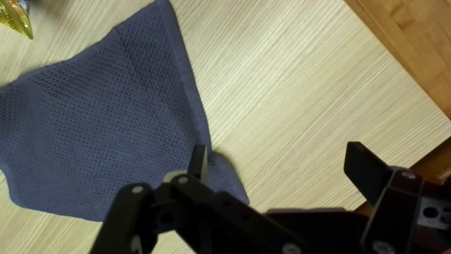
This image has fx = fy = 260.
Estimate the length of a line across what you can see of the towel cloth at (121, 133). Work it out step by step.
Real span ≈ 32.1 cm
Edges: (6, 179), (201, 102)
Span in pixels = sqrt((201 - 6)^2 + (179 - 102)^2) = 210 px
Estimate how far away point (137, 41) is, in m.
0.31
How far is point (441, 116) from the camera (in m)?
0.39
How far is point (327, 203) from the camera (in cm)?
45.5
